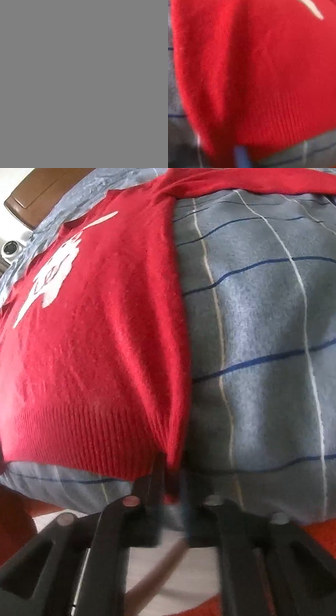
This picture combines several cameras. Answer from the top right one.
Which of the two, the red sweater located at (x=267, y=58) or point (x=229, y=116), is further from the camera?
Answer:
The red sweater located at (x=267, y=58)
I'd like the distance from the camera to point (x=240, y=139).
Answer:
4.5 inches
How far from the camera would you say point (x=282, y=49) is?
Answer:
5.9 inches
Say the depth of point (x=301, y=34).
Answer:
6.8 inches
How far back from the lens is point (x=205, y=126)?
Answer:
4.0 inches
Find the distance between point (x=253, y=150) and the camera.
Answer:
4.6 inches
